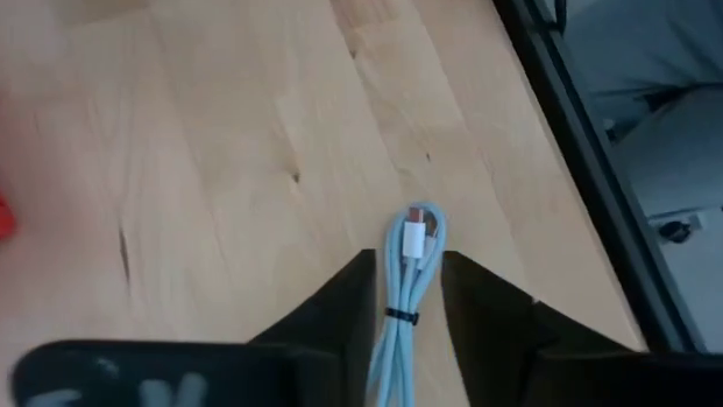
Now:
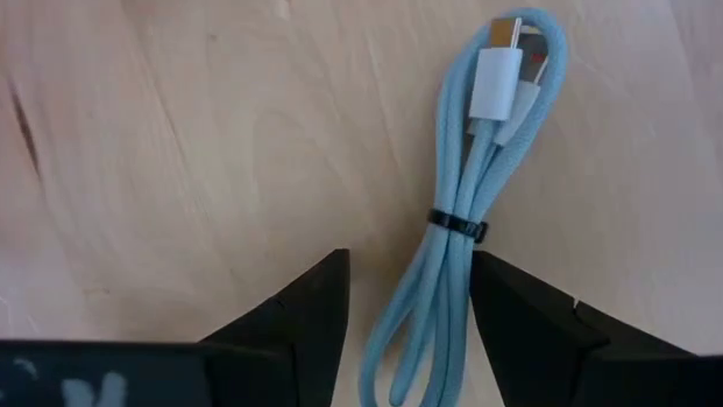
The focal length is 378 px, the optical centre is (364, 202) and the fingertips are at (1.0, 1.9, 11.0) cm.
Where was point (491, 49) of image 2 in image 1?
[410, 223]
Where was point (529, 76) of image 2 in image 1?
[430, 233]
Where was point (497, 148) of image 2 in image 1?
[419, 271]
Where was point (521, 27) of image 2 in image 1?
[423, 212]
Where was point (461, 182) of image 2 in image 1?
[402, 290]
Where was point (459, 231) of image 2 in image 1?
[403, 319]
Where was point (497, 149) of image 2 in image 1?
[419, 271]
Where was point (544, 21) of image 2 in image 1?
[434, 209]
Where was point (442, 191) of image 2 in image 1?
[392, 296]
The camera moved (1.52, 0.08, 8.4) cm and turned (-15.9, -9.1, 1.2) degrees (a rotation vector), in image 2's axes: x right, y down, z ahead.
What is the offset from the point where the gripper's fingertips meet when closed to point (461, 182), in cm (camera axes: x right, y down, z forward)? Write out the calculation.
Same point in image 1: (402, 290)
Lens distortion: too large to triangulate
Estimated depth: about 9.5 cm
Right of the camera = (x - centre x) * depth / focal length = (461 - 364) * 9.5 / 378 = 2.4 cm
Down from the camera = (y - centre y) * depth / focal length = (182 - 202) * 9.5 / 378 = -0.5 cm
From the fingertips = (right, down, depth) - fingertips = (2.4, -0.5, 9.5) - (1.0, 1.9, 11.0) = (1.4, -2.4, -1.5) cm
Would closing now pinch that exact spot? no
